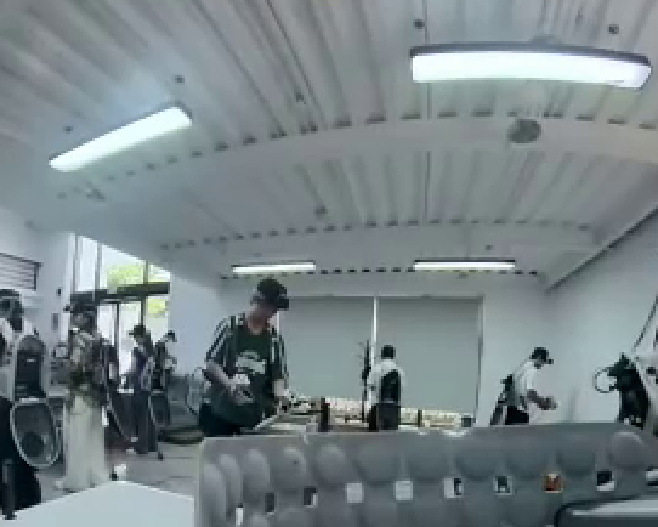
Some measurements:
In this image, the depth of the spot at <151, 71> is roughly 2.13 m.
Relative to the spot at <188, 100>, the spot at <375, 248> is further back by 2.54 m.
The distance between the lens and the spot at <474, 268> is 4.89 m.
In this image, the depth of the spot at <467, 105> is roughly 2.63 m.
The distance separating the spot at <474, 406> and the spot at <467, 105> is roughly 4.37 m.
